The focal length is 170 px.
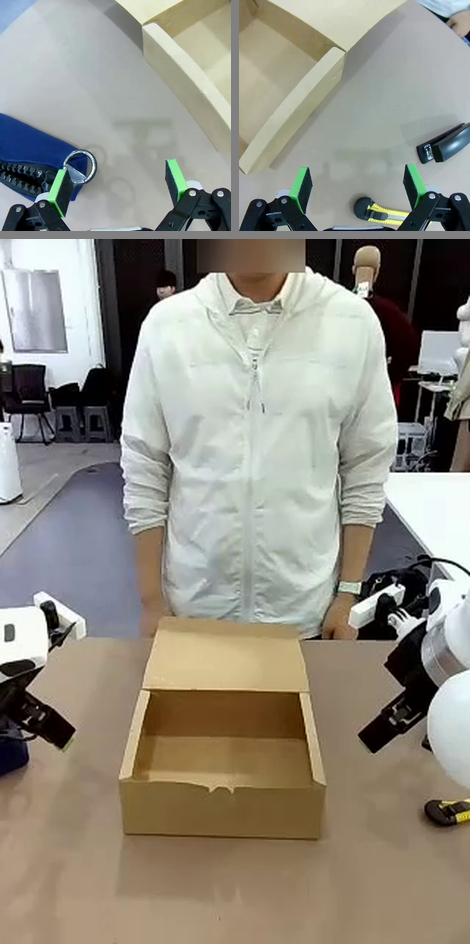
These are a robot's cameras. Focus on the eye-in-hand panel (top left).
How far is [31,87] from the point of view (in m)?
0.286

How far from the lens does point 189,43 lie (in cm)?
25.2

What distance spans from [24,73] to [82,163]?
0.660 feet

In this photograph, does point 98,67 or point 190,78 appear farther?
point 98,67

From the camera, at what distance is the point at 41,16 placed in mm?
307

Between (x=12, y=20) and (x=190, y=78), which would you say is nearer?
(x=190, y=78)

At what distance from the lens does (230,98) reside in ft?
0.765

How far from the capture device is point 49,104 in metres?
0.275

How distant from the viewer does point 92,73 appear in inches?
10.64

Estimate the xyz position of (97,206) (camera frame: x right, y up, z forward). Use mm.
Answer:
(-28, -140, 243)

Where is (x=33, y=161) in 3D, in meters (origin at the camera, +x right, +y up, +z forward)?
(-0.100, -0.055, 0.192)

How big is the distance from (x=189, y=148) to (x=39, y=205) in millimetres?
211

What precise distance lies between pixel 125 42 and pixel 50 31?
152 mm

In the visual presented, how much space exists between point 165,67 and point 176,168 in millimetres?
132

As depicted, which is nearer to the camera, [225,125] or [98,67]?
[225,125]

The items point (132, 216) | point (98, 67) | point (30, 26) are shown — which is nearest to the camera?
point (132, 216)

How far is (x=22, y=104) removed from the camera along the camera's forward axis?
0.285 metres

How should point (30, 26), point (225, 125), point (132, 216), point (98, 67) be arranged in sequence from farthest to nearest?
point (30, 26), point (98, 67), point (132, 216), point (225, 125)

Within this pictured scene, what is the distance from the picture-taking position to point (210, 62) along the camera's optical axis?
0.800 ft

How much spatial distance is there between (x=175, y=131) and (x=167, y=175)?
0.125m

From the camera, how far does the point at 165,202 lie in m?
0.229

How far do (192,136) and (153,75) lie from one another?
107 mm

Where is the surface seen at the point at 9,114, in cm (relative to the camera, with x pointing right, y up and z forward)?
(-20.1, 0.3, 28.7)
